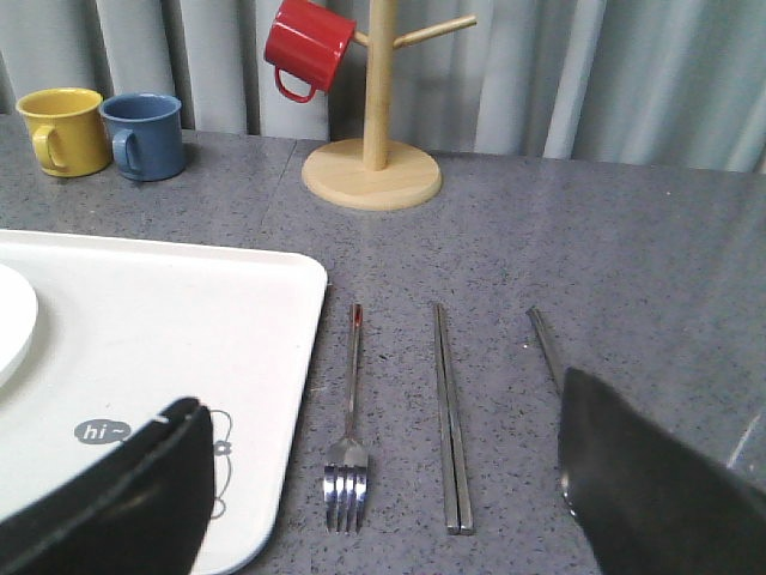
### closest to fingertips? the long shiny silver utensil handle at column 459, row 514 / the tray at column 147, row 324
The long shiny silver utensil handle

### State the lateral offset of the slim silver utensil handle at column 354, row 336 with respect to the gripper tips.
2.3 cm left

### How much further along its pointing direction must the tool tip go to reach the level of the slim silver utensil handle at column 354, row 336?
About 28.6 cm

